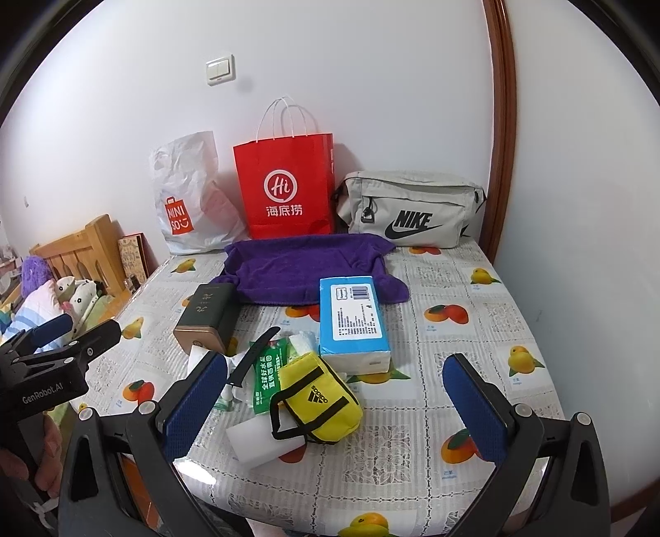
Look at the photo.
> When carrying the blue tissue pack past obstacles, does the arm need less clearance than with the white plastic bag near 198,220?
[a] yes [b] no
a
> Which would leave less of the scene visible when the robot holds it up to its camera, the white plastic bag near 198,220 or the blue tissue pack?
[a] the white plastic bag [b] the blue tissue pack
a
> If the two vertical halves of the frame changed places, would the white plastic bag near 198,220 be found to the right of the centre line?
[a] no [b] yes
b
